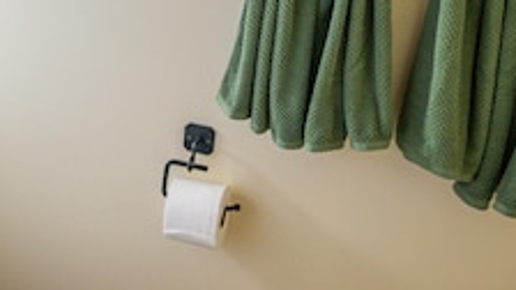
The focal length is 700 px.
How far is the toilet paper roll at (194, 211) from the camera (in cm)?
144.9
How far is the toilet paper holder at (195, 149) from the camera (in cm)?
150.1
